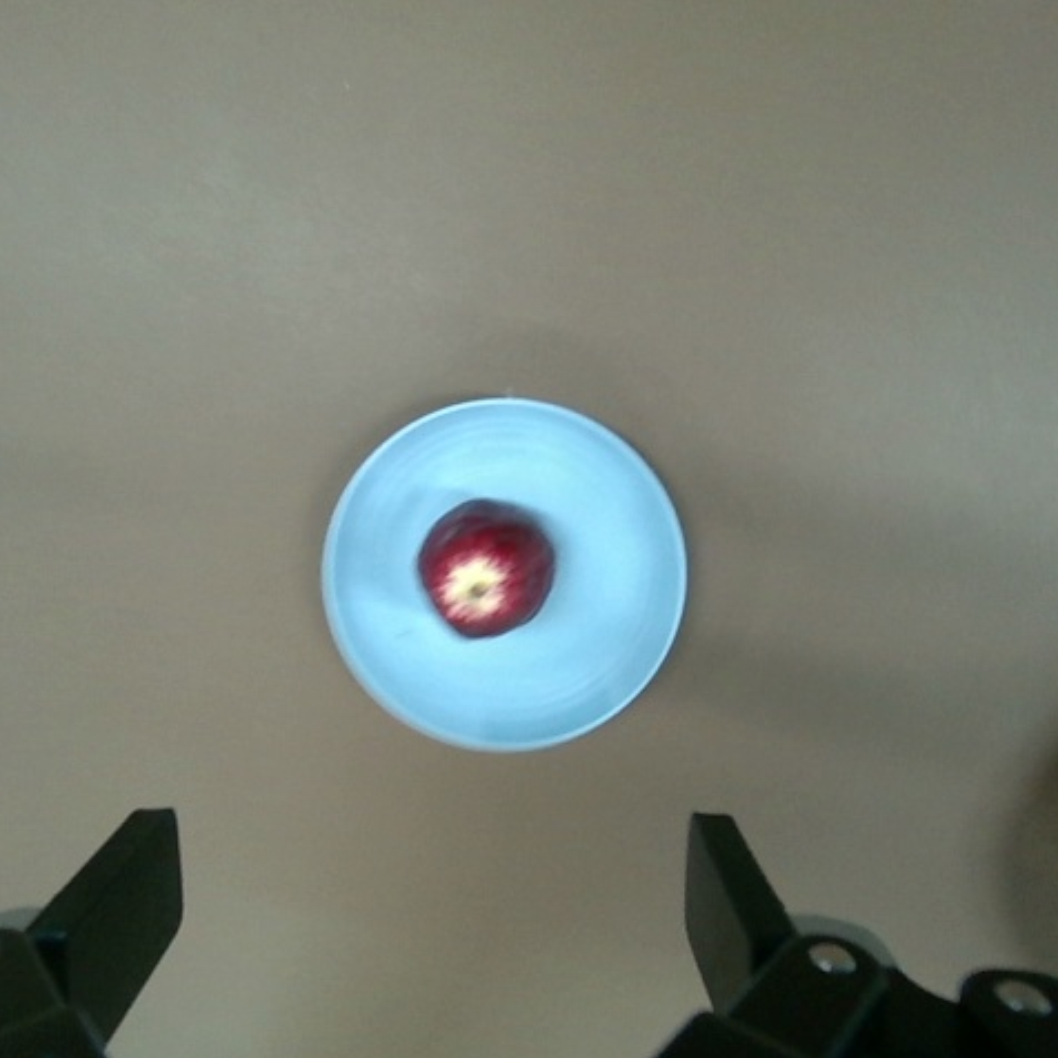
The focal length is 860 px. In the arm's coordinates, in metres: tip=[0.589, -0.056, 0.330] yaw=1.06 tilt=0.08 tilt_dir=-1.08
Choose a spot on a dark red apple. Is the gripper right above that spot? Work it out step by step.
Dark red apple: pixel (487, 556)
Going straight down, the gripper lands at: (489, 584)
Offset right in the image ~ -0.001 m
Offset up in the image ~ 0.013 m
Image right, in the arm's axes = (cos(yaw), sin(yaw)) = (cos(1.06), sin(1.06)) = (0.489, 0.872)
Image up, in the arm's axes = (-sin(yaw), cos(yaw)) = (-0.872, 0.489)
Move = offset right * image right + offset up * image up = -0.001 * (0.489, 0.872) + 0.013 * (-0.872, 0.489) = (-0.012, 0.005) m
Goal = tip + move = (0.589, -0.056) + (-0.012, 0.005) = (0.577, -0.051) m
Length of the move = sqrt((-0.012)**2 + 0.005**2) = 0.013 m
Lined up (within 0.02 m)? 0.013 < 0.02, so yes
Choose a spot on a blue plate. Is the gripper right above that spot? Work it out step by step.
Blue plate: pixel (532, 685)
Going straight down, the gripper lands at: (489, 584)
Offset right in the image ~ 0.020 m
Offset up in the image ~ -0.076 m
Image right, in the arm's axes = (cos(yaw), sin(yaw)) = (cos(1.06), sin(1.06)) = (0.489, 0.872)
Image up, in the arm's axes = (-sin(yaw), cos(yaw)) = (-0.872, 0.489)
Move = offset right * image right + offset up * image up = 0.020 * (0.489, 0.872) + (-0.076) * (-0.872, 0.489) = (0.076, -0.020) m
Goal = tip + move = (0.589, -0.056) + (0.076, -0.020) = (0.665, -0.076) m
Length of the move = sqrt(0.076**2 + (-0.020)**2) = 0.079 m
Lined up (within 0.02 m)? 0.079 >= 0.02, so no
